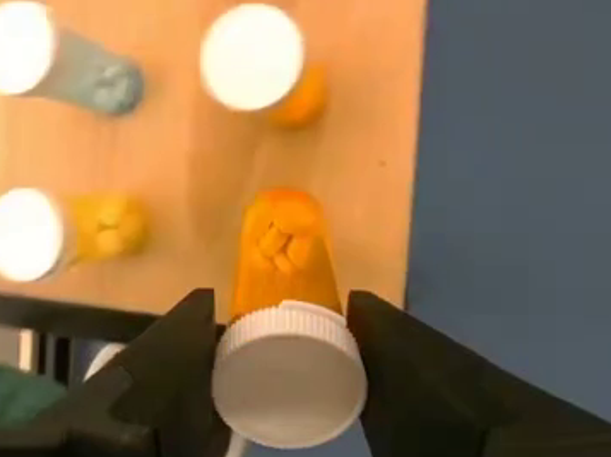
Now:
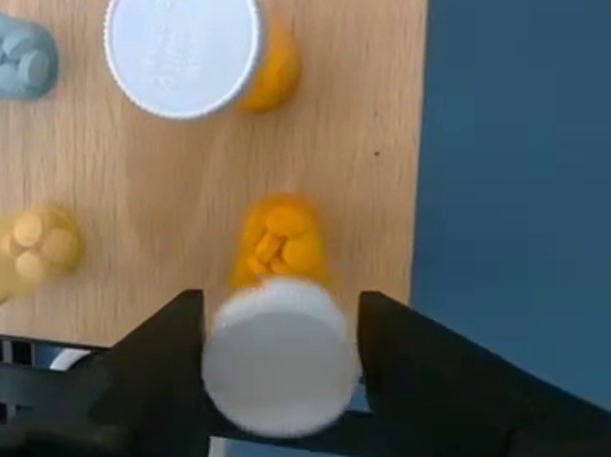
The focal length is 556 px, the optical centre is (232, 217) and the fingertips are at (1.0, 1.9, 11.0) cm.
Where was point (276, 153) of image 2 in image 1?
[302, 165]
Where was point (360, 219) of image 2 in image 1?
[365, 218]
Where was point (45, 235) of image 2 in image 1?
[123, 218]
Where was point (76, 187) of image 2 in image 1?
[147, 183]
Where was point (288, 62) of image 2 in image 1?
[318, 91]
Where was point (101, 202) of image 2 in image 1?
[166, 196]
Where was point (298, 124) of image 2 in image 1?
[321, 142]
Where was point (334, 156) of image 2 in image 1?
[348, 167]
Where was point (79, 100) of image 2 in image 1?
[155, 117]
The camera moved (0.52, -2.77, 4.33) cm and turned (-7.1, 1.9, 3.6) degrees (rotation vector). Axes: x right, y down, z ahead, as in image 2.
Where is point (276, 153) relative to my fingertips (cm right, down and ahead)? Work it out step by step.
Same point in image 1: (302, 165)
Lens distortion: small
Corrected for the turn = (302, 165) rotated by (7.1, -1.9, -3.6) degrees = (279, 91)
Shift in y = 91 - 153 = -62 px
Pixels from centre = 91 - 217 = -126 px
Depth = (focal length * move down - pixels from centre * move ahead) / shift = (556 * (-2.77) - (-126) * 4.33) / (-62) = (-1540.12 - (-545.58)) / (-62) = -994.54 / (-62) = 16.0 cm
Right of the camera = (x - centre x) * depth / focal length = (276 - 232) * 16.0 / 556 = 1.3 cm
Down from the camera = (y - centre y) * depth / focal length = (153 - 217) * 16.0 / 556 = -1.8 cm
Offset = (right, down, depth) - fingertips = (1.3, -1.8, 16.0) - (1.0, 1.9, 11.0) = (0.3, -3.7, 5.0) cm
Is that point where the fingertips would close? no
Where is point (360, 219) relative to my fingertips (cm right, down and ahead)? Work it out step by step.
Same point in image 1: (365, 218)
Lens distortion: small
Corrected for the turn = (365, 218) rotated by (7.1, -1.9, -3.6) degrees = (344, 141)
Shift in y = 141 - 219 = -78 px
Pixels from centre = 141 - 217 = -76 px
Depth = (focal length * move down - pixels from centre * move ahead) / shift = (556 * (-2.77) - (-76) * 4.33) / (-78) = (-1540.12 - (-329.08)) / (-78) = -1211.04 / (-78) = 15.5 cm
Right of the camera = (x - centre x) * depth / focal length = (360 - 232) * 15.5 / 556 = 3.6 cm
Down from the camera = (y - centre y) * depth / focal length = (219 - 217) * 15.5 / 556 = 0.1 cm
Offset = (right, down, depth) - fingertips = (3.6, 0.1, 15.5) - (1.0, 1.9, 11.0) = (2.6, -1.8, 4.5) cm
Is that point where the fingertips would close? no
